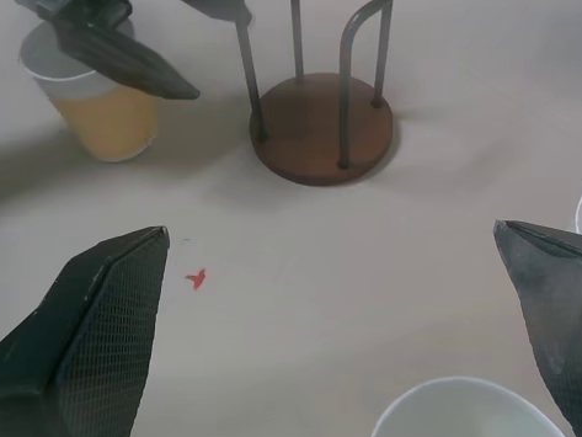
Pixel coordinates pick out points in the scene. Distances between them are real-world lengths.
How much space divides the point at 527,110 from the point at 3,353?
390 millimetres

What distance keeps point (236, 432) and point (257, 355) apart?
0.040 m

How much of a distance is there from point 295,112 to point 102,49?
15.6cm

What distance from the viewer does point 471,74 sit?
38.9 cm

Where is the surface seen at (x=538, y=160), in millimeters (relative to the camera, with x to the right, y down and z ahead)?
(175, -41, 341)

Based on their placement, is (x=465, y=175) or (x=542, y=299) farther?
(x=465, y=175)

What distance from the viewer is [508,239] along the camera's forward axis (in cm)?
9.6

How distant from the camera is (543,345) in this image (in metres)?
0.085

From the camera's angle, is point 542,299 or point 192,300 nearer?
point 542,299

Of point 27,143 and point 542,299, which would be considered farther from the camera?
point 27,143

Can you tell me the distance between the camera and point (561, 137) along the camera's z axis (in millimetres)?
353

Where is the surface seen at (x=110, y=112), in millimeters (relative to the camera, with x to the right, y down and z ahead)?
(-117, -69, 312)

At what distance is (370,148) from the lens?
33.9 centimetres

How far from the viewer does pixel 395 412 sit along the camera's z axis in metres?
0.188

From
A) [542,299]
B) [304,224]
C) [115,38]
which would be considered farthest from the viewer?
[304,224]

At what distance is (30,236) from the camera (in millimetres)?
323

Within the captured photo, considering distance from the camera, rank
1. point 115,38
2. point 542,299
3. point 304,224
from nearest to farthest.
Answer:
point 542,299, point 115,38, point 304,224

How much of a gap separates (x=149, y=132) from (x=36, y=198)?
0.091m

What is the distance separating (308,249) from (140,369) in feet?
0.739

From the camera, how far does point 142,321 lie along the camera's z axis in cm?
8.5

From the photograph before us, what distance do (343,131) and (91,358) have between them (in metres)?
0.275

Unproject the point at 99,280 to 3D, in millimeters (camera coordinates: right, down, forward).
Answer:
(-28, 9, 72)

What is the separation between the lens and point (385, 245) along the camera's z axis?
30.7 cm
